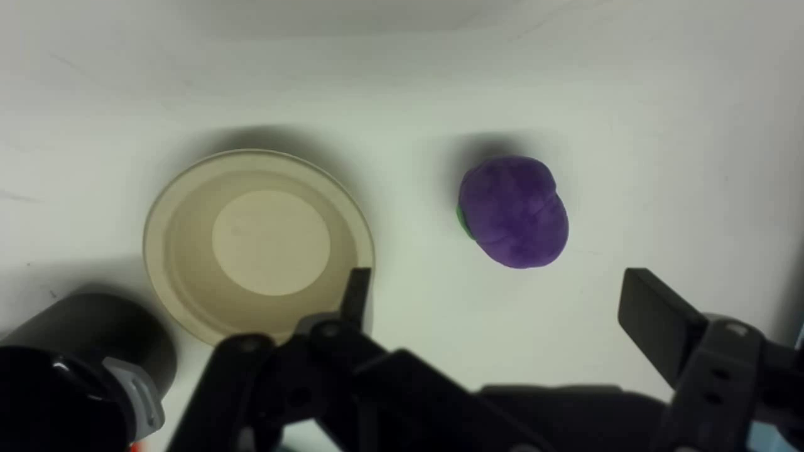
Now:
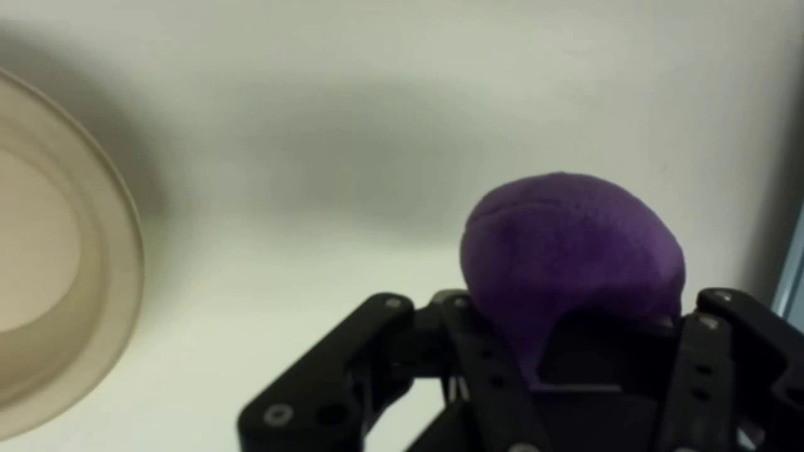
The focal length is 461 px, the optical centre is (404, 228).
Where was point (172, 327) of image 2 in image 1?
[377, 291]
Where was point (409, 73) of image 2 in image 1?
[526, 130]
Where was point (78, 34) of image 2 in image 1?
[332, 128]
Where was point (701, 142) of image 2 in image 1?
[759, 158]
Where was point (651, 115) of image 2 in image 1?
[713, 141]
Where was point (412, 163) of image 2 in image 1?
hidden
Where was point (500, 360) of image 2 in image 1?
on the gripper
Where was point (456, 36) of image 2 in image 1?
[560, 102]
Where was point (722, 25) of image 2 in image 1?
[779, 68]
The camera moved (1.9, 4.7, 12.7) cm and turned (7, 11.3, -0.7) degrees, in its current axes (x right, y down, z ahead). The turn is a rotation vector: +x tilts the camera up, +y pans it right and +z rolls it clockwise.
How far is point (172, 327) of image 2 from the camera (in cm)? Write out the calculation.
Match in image 1: (377, 291)
Lens distortion: small
With the camera's turn undone = (377, 291) rotated by (-7, -11.3, 0.7) degrees = (280, 352)
Shift in x = 280 - 172 = 108 px
Pixels from centre = 280 - 404 = -124 px
Depth = (focal length * move right - pixels from centre * move ahead) / shift = (461 * 1.9 - (-124) * 12.7) / 108 = (875.9 - (-1574.8)) / 108 = 2450.7 / 108 = 22.7 cm
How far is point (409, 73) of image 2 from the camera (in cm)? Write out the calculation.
Match in image 1: (526, 130)
Lens distortion: small
With the camera's turn undone = (526, 130) rotated by (-7, -11.3, 0.7) degrees = (432, 191)
Shift in y = 191 - 73 = 118 px
Pixels from centre = 191 - 228 = -37 px
Depth = (focal length * move down - pixels from centre * move ahead) / shift = (461 * 4.7 - (-37) * 12.7) / 118 = (2166.7 - (-469.9)) / 118 = 2636.6 / 118 = 22.3 cm
